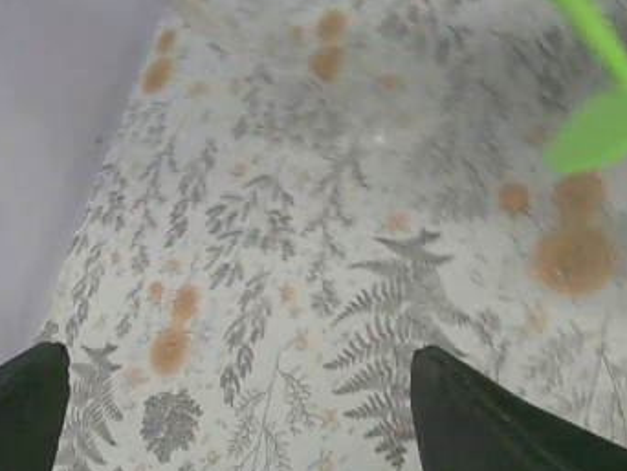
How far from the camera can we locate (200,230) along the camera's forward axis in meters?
0.604

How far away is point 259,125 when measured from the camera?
24.09 inches

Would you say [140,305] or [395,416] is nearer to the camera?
[395,416]

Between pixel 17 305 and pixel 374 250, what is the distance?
0.375 m

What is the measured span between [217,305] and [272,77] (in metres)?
0.205

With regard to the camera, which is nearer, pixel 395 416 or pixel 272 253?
pixel 395 416

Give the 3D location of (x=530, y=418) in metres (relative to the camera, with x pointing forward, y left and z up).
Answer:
(0.105, -0.031, -0.027)

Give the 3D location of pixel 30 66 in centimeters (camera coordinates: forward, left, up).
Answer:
(65.2, 26.4, 15.7)

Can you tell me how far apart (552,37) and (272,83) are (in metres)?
0.233

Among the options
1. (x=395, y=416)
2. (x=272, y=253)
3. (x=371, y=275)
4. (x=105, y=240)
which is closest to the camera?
(x=395, y=416)

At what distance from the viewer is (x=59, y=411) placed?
139 millimetres

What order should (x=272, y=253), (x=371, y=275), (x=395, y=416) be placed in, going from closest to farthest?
(x=395, y=416)
(x=371, y=275)
(x=272, y=253)

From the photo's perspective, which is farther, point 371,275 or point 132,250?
point 132,250

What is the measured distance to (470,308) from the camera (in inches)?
17.85

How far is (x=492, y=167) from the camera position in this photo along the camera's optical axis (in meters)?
0.481

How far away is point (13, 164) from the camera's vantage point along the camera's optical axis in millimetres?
650

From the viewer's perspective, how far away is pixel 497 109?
19.51 inches

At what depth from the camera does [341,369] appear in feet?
1.592

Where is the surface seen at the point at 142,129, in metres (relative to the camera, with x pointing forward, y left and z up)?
(0.699, 0.170, 0.105)

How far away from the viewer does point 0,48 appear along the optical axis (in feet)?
2.052

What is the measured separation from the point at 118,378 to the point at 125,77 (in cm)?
32.2

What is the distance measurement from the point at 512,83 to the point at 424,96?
0.208 feet

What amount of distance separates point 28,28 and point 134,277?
251 millimetres
